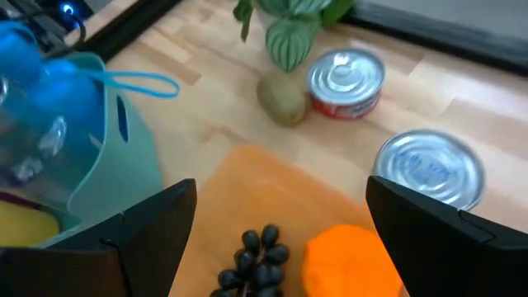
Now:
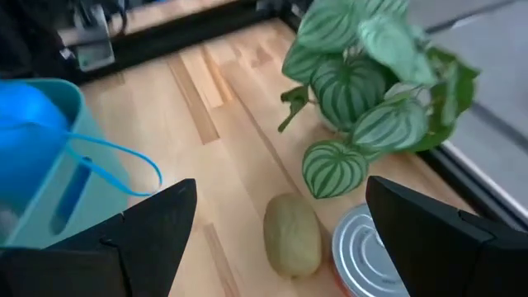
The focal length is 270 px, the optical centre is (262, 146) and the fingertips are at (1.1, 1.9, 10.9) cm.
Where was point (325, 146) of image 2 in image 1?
[276, 27]
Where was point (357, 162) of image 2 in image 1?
[302, 29]
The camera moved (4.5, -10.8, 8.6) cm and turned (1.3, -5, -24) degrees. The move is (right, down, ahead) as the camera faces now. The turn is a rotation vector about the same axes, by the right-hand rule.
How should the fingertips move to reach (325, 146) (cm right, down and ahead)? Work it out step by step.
Same point in image 1: (276, 27)
Lens distortion: small
Without the rotation = (276, 27) rotated by (-1.3, 5, 24) degrees = (345, 53)
Disparity in y = 53 − 146 = -93 px
Pixels from centre = 53 − 146 = -93 px
Depth = (focal length × move down − pixels from centre × move ahead) ÷ disparity = (270 × (-10.8) − (-93) × 8.6) ÷ (-93) = (-2916 − (-799.8)) ÷ (-93) = -2116.2 ÷ (-93) = 22.8 cm
Right of the camera = (x − centre x) × depth ÷ focal length = (325 − 262) × 22.8 ÷ 270 = 5.3 cm
Down from the camera = (y − centre y) × depth ÷ focal length = (146 − 146) × 22.8 ÷ 270 = 0.0 cm
Offset = (right, down, depth) − fingertips = (5.3, 0.0, 22.8) − (1.1, 1.9, 10.9) = (4.2, -1.9, 11.9) cm
Is that point where the fingertips would close? no
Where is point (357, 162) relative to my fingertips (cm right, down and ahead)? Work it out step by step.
Same point in image 1: (302, 29)
Lens distortion: small
Without the rotation = (302, 29) rotated by (-1.3, 5, 24) degrees = (369, 65)
Disparity in y = 65 − 162 = -97 px
Pixels from centre = 65 − 146 = -81 px
Depth = (focal length × move down − pixels from centre × move ahead) ÷ disparity = (270 × (-10.8) − (-81) × 8.6) ÷ (-97) = (-2916 − (-696.6)) ÷ (-97) = -2219.4 ÷ (-97) = 22.9 cm
Right of the camera = (x − centre x) × depth ÷ focal length = (357 − 262) × 22.9 ÷ 270 = 8.1 cm
Down from the camera = (y − centre y) × depth ÷ focal length = (162 − 146) × 22.9 ÷ 270 = 1.4 cm
Offset = (right, down, depth) − fingertips = (8.1, 1.4, 22.9) − (1.1, 1.9, 10.9) = (7.0, -0.5, 12.0) cm
Is that point where the fingertips would close? no
